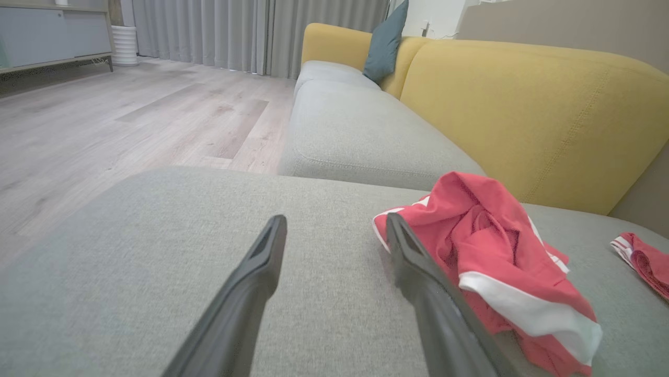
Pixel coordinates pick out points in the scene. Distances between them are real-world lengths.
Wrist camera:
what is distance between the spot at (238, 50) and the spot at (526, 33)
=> 313.6 cm
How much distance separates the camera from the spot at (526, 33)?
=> 103.8 cm
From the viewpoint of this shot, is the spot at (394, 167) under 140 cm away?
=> Yes
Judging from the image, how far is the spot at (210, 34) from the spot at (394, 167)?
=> 350.8 cm
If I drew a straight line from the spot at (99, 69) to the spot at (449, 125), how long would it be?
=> 302.8 cm
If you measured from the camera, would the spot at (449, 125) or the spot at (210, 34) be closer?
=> The spot at (449, 125)
